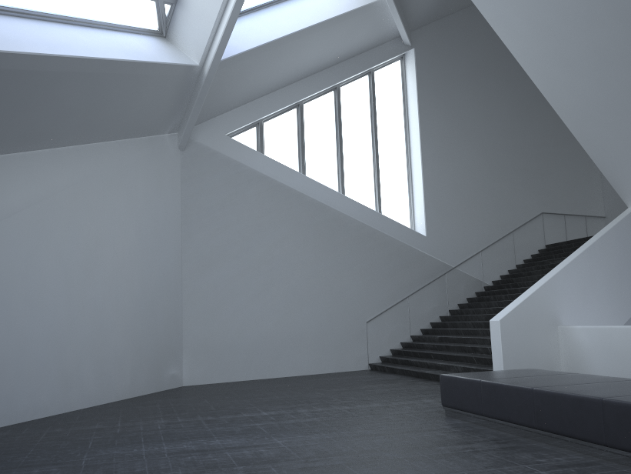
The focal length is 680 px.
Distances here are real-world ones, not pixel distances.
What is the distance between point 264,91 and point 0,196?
850 centimetres

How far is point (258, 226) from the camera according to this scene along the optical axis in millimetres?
17344

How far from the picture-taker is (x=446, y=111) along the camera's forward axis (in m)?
21.3

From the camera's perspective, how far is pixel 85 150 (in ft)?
42.6

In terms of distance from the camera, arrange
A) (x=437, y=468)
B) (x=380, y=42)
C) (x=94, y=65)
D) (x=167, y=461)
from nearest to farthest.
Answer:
(x=437, y=468)
(x=167, y=461)
(x=94, y=65)
(x=380, y=42)

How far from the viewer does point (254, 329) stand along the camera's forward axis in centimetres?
1695

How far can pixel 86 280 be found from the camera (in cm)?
1255

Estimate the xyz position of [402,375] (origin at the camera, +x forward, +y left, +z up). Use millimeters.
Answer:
(16417, -2083, -3302)

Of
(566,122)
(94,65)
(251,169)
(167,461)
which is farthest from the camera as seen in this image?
(251,169)

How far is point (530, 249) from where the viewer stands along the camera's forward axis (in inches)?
886

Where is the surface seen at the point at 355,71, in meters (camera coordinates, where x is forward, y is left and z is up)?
(19.58, -1.16, 4.77)

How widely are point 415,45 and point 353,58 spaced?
98.1 inches

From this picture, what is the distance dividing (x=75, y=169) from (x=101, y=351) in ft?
11.2

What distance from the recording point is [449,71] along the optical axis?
70.7 feet

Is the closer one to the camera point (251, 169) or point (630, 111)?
point (630, 111)

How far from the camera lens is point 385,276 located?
19242 millimetres

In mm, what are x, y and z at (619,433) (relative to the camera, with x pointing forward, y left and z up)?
(6176, -2738, -1769)

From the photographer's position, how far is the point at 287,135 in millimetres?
18852

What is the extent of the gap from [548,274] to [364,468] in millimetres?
8409

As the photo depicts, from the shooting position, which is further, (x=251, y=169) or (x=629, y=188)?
(x=251, y=169)

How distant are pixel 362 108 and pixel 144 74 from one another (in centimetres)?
873

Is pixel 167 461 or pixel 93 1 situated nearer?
pixel 167 461

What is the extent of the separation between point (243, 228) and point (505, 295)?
736 cm
